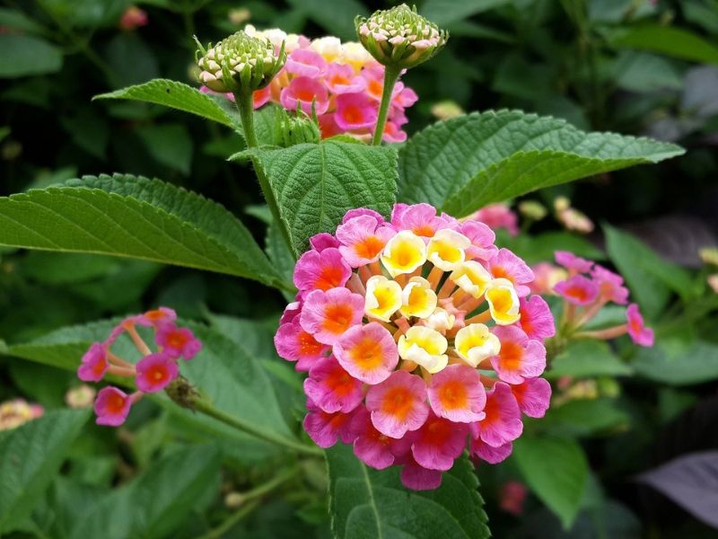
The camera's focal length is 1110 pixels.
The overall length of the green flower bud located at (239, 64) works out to 0.011 m.
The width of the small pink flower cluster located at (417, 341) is 0.036 m.
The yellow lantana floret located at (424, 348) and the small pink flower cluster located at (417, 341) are 0.001 m apart.
